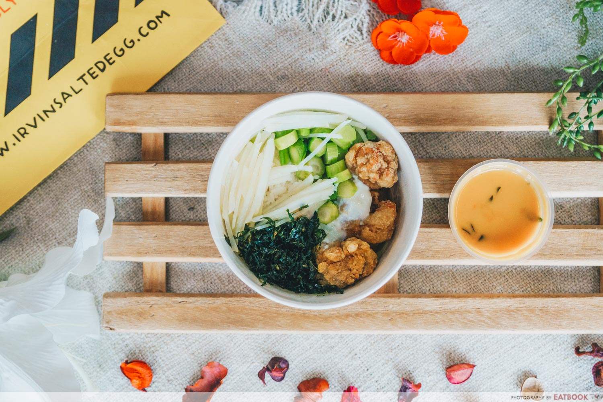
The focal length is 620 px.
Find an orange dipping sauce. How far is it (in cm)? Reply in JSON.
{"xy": [499, 211], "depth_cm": 48.0}
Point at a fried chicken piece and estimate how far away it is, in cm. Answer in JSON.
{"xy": [346, 262], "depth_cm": 44.5}
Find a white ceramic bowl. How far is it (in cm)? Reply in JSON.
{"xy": [398, 195], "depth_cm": 46.3}
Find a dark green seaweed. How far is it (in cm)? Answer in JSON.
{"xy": [285, 254], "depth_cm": 45.6}
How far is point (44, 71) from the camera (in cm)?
52.7
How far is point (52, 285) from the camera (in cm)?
44.5
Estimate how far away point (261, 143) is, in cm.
45.8
